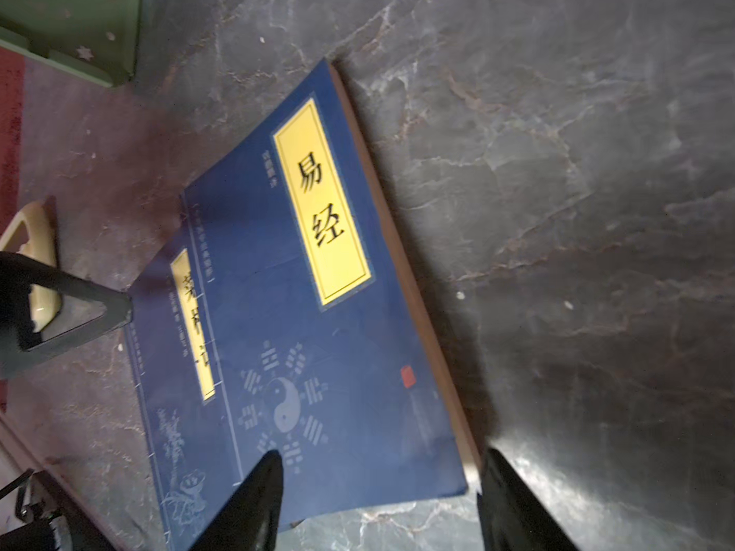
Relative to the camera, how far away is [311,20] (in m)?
0.192

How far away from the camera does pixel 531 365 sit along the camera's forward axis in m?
0.126

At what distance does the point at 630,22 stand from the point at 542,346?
0.341 ft

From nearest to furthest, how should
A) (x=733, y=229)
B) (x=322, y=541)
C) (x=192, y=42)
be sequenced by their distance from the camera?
(x=733, y=229), (x=322, y=541), (x=192, y=42)

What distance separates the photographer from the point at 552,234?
123mm

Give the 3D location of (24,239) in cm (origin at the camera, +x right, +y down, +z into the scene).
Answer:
(-39.0, -3.8, 40.9)

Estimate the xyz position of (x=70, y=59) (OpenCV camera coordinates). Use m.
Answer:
(-0.226, -0.154, 0.273)

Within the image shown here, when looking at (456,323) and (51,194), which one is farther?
(51,194)

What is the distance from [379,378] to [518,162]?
94 mm

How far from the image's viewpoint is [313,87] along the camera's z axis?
6.84 inches

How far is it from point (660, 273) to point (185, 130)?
288 mm

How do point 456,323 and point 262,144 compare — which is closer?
point 456,323

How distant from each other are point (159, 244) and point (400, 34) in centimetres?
22.7

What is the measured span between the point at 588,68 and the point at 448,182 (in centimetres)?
5.8

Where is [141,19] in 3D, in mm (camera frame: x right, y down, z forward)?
(-191, -202, 302)

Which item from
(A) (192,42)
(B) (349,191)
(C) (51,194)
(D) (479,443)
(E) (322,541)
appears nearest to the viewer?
(D) (479,443)

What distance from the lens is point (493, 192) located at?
13.5 cm

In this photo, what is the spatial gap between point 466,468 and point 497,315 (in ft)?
0.171

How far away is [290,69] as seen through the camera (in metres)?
0.200

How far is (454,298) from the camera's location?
0.471 ft

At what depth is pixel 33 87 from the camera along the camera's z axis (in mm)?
466

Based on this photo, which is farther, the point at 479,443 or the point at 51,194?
the point at 51,194

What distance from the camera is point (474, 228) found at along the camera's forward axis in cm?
13.9
